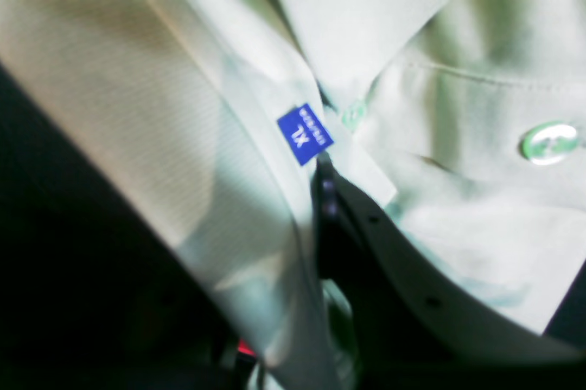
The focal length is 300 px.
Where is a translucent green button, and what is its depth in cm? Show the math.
Pixel: (550, 141)
Edge pixels: (522, 152), (577, 134)
Apparent size = sqrt((577 - 522)^2 + (152 - 134)^2) = 58 px
True size: about 2.4 cm
Distance = focal length * true size / apparent size = 300 * 2.4 / 58 = 12.4 cm
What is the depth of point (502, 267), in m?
0.156
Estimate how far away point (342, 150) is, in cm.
12.9
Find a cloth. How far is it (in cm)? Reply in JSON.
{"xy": [480, 69], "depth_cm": 12.0}
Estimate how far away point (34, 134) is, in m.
0.153
